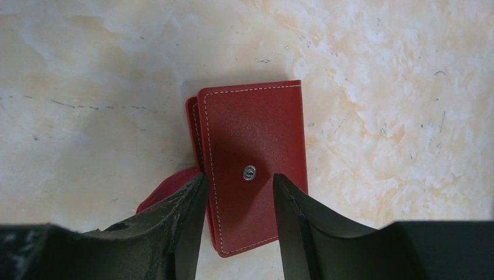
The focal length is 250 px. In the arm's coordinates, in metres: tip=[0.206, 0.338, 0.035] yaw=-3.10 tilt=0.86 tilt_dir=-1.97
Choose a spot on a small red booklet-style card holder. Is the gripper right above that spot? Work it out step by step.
Small red booklet-style card holder: at (254, 146)
Spot straight below the gripper: (239, 176)
Error right in the picture ≈ 0.009 m
Error up in the picture ≈ 0.018 m
Picture right, in the arm's axes = (cos(yaw), sin(yaw)) = (cos(-3.10), sin(-3.10)) = (-0.999, -0.042)
Picture up, in the arm's axes = (-sin(yaw), cos(yaw)) = (0.042, -0.999)
Move = error right * picture right + error up * picture up = 0.009 * (-0.999, -0.042) + 0.018 * (0.042, -0.999) = (-0.008, -0.018) m
New position = tip + move = (0.206, 0.338) + (-0.008, -0.018) = (0.198, 0.320) m
Distance to move = sqrt((-0.008)^2 + (-0.018)^2) = 0.01970 m
Lined up (within 0.02 m)? 0.01970 < 0.02, so yes
